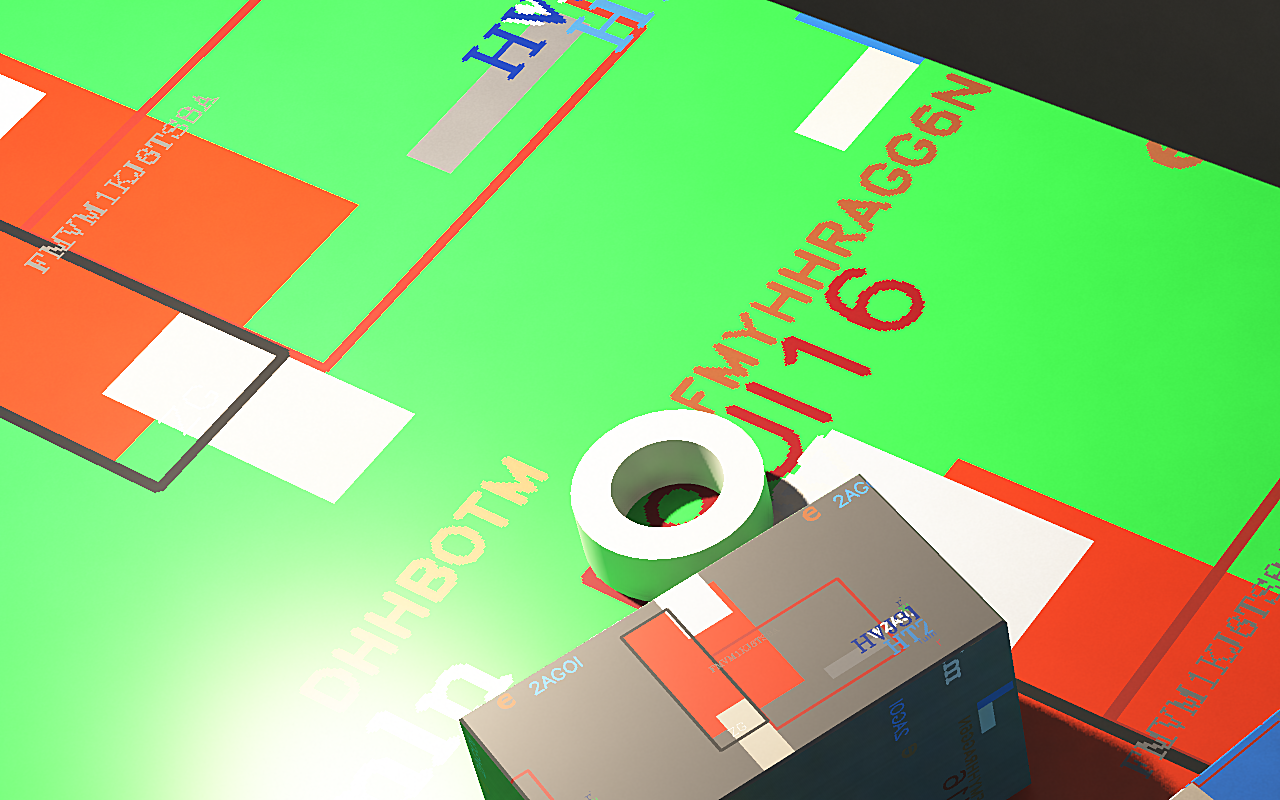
(1) Is pixel (843, 636) less than 58 inches away from where the picture was taken?
[1] Yes
[2] No
Solution: 1
(2) 74 inches: is pixel (13, 782) farther than that from the camera?
[1] Yes
[2] No
Solution: 2
(3) Need depth of pixel (837, 422) from the camera.
[1] 44.6 inches
[2] 83.5 inches
Solution: 1
(4) What's the range from the camera to pixel (599, 554)?
[1] 93.1 inches
[2] 432.5 inches
[3] 200.6 inches
[4] 43.2 inches
Solution: 4
(5) Please report the distance between the lens and pixel (18, 526).
[1] 45.6 inches
[2] 27.5 inches
[3] 75.5 inches
Solution: 1
